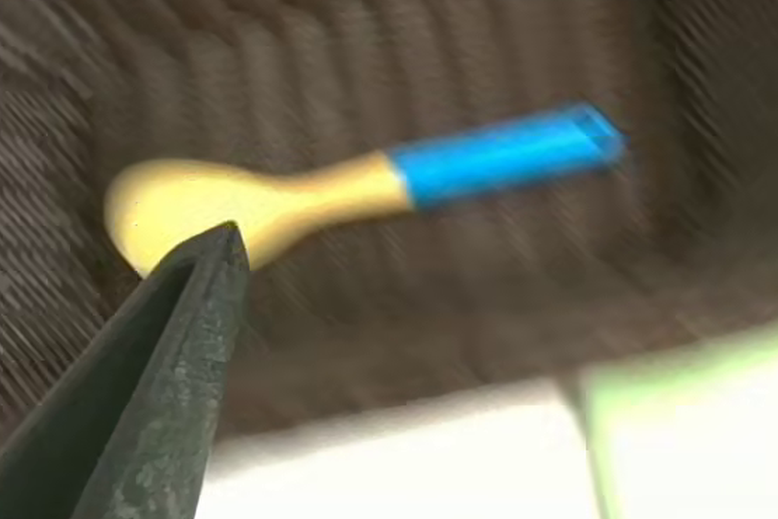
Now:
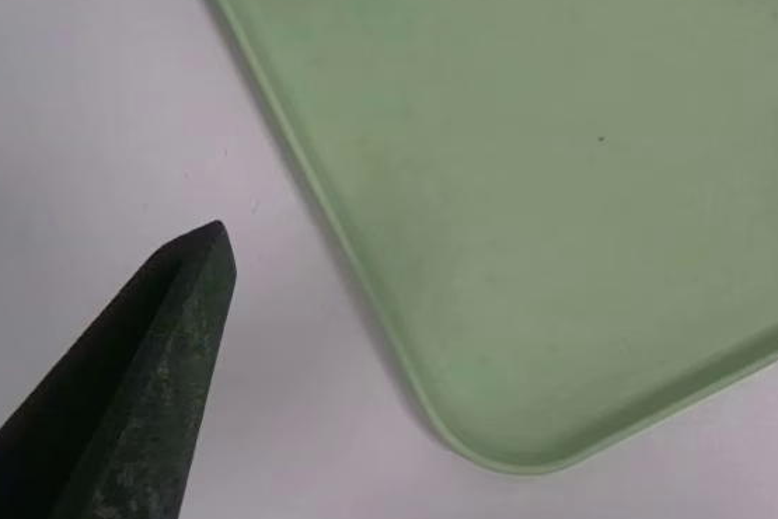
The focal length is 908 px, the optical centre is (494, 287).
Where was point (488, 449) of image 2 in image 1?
out of view
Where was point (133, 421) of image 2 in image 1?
on the gripper
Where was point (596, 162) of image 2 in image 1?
out of view
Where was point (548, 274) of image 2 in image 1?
out of view
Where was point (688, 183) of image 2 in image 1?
out of view
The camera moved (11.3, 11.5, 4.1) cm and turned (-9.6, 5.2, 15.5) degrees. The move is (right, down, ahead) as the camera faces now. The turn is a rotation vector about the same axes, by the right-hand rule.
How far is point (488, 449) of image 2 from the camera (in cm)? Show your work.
Same point in image 1: out of view, so can't triangulate
Estimated depth ≈ 29.0 cm
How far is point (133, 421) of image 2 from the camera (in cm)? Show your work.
Same point in image 1: it moves with the camera, so can't triangulate
Estimated depth ≈ 8.6 cm
